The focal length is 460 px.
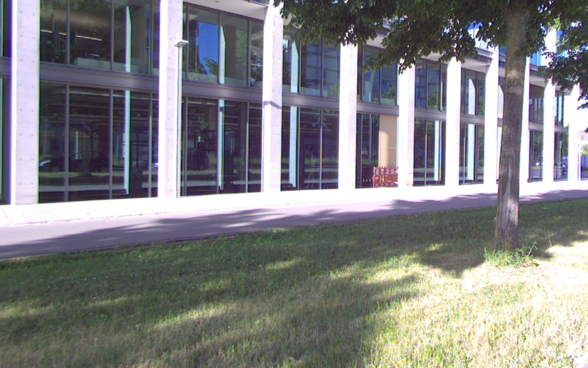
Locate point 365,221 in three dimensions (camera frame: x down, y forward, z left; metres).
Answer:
(0.83, 10.61, -1.67)

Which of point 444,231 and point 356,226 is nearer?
point 444,231

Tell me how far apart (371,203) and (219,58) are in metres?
8.07

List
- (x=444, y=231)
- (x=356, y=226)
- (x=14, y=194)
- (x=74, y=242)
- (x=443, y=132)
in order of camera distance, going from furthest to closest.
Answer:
(x=443, y=132)
(x=14, y=194)
(x=356, y=226)
(x=444, y=231)
(x=74, y=242)

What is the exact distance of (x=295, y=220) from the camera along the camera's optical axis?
10.4 meters

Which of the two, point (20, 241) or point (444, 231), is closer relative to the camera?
point (20, 241)

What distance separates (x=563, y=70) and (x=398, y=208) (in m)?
6.75

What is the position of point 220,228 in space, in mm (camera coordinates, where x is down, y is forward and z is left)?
(830, 9129, 1398)

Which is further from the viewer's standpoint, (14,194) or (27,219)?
(14,194)

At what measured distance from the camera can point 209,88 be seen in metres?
16.9

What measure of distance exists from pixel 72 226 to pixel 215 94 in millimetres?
8945

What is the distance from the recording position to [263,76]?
1655cm

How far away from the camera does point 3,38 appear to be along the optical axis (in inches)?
580

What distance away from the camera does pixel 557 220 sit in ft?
33.4

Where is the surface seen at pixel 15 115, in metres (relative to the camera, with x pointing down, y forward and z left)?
(-1.66, 11.98, 6.92)

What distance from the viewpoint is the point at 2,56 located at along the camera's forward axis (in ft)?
44.1

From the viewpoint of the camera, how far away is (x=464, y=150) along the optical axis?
2651cm

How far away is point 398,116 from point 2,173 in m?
16.8

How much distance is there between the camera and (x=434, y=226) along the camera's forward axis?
9.30 meters

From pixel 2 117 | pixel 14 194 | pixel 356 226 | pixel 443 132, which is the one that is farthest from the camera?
pixel 443 132

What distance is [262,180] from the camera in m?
16.7

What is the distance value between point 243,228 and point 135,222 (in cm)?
226

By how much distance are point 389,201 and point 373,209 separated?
81.0 inches
